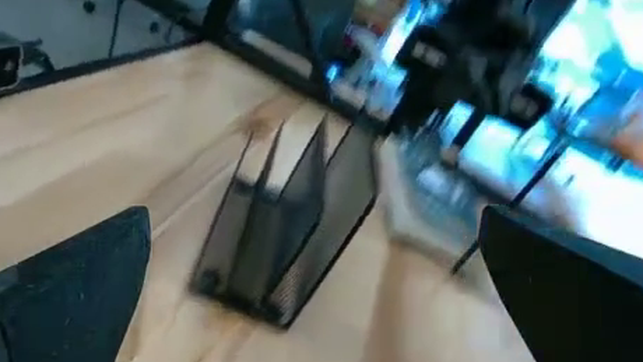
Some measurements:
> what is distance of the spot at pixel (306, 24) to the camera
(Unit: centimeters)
70.9
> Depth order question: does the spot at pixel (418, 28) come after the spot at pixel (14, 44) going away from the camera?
yes
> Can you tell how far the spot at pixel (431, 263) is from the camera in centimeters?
51.2
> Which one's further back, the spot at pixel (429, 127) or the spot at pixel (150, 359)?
spot at pixel (429, 127)
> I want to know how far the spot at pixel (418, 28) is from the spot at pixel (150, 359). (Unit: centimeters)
42.1
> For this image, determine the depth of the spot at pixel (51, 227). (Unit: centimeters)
30.2
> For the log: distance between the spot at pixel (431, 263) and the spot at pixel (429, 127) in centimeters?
28.2
